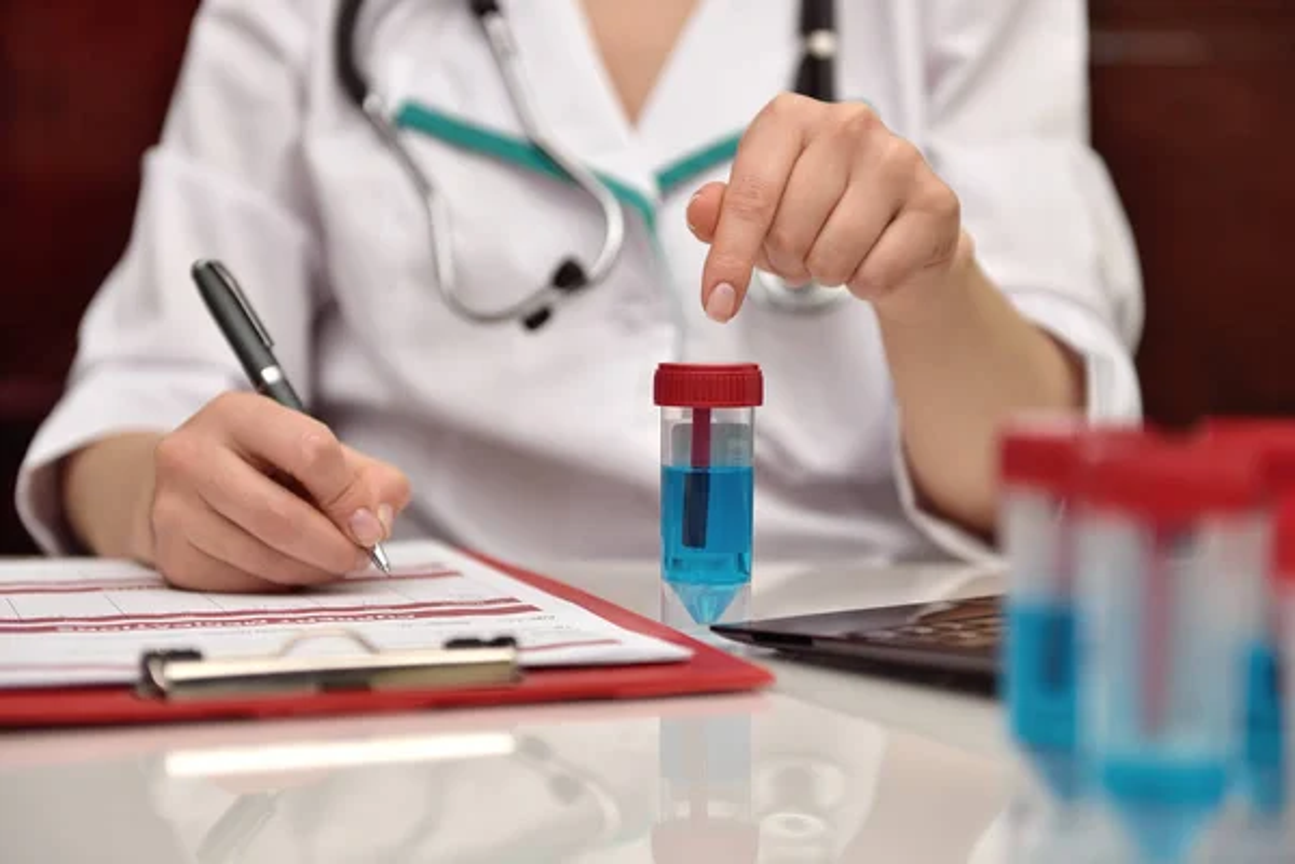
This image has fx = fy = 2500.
Of the black pen located at <253, 346> and the test tube located at <1043, 588>, which lies nearer to the camera?
The test tube.
How far into the scene is the red screw cap located at <709, 385>, counting from the camera?
758mm.
Find which of the spot at <1021, 145> and the clipboard clip located at <326, 668> lies farther from the camera.
The spot at <1021, 145>.
What distance separates the spot at <1015, 61> from the camera?
1170mm.
So how far away from us is the spot at <968, 113> in this picture?
1167mm.
Tell me how far into the scene the spot at <307, 679> sits, measured from the camera.
678mm.
